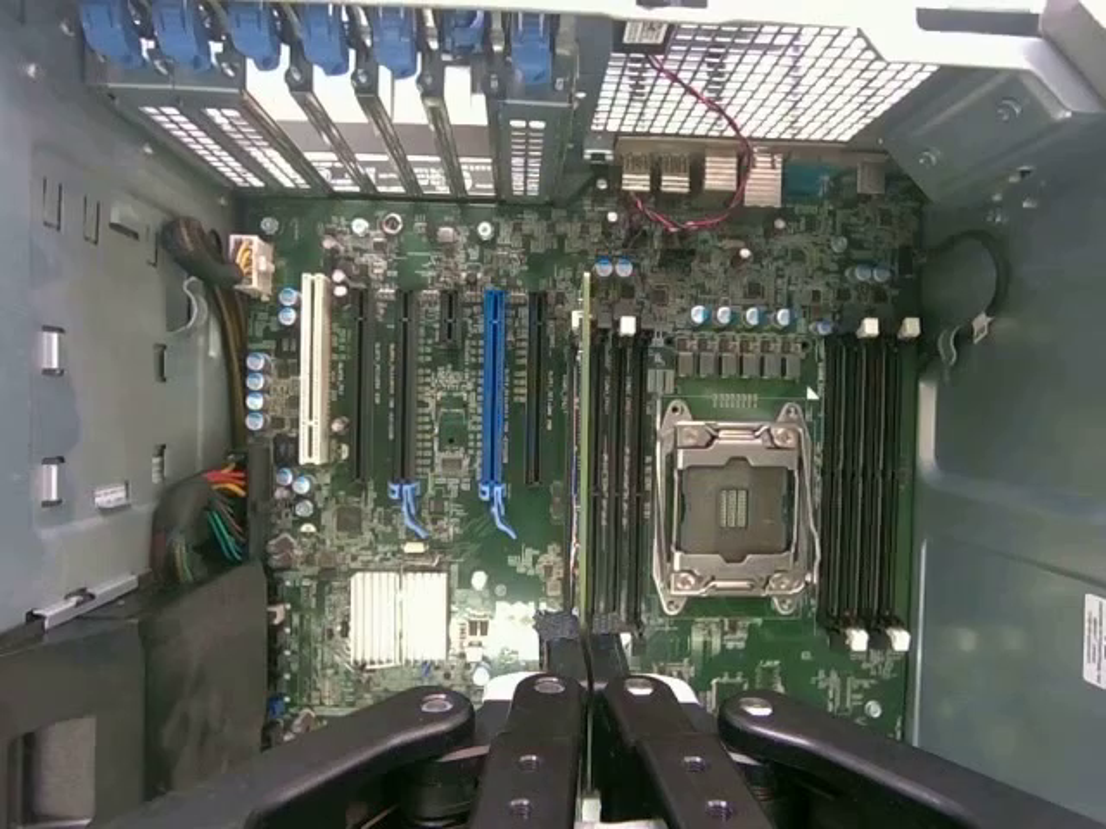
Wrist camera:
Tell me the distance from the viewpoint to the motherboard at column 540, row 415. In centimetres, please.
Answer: 32.2
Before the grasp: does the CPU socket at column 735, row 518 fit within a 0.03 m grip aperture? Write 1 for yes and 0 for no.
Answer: 0
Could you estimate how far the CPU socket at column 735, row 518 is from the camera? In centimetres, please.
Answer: 32.6
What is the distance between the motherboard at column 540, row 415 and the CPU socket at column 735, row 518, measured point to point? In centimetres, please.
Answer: 10.6
